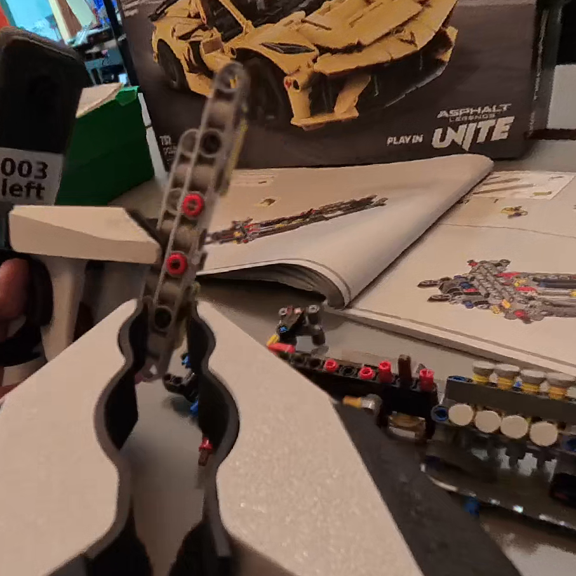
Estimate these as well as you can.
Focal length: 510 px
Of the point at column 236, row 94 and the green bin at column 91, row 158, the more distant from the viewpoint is the green bin at column 91, row 158.
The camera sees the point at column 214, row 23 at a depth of 51.7cm.
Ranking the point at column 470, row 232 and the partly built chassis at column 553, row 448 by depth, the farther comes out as the point at column 470, row 232.
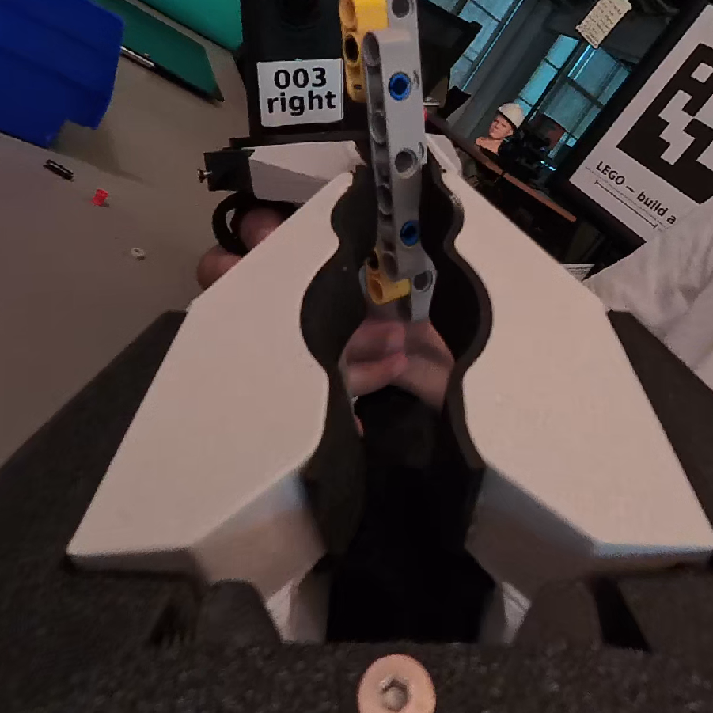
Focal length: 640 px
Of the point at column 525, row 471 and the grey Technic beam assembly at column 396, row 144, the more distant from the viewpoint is the grey Technic beam assembly at column 396, row 144.
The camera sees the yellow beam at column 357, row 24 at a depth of 12.0cm.
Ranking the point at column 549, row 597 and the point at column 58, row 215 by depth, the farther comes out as the point at column 58, row 215.
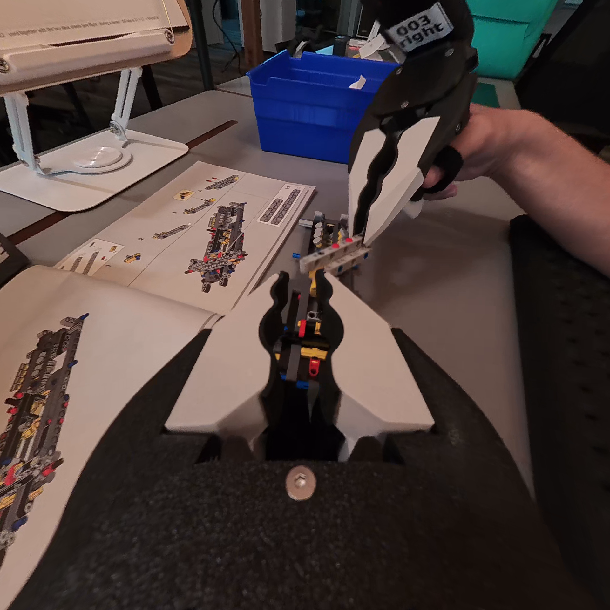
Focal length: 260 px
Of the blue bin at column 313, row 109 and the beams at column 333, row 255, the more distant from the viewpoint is the blue bin.
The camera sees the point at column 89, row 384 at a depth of 17.6cm.
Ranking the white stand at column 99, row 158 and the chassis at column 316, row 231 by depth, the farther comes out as the white stand.
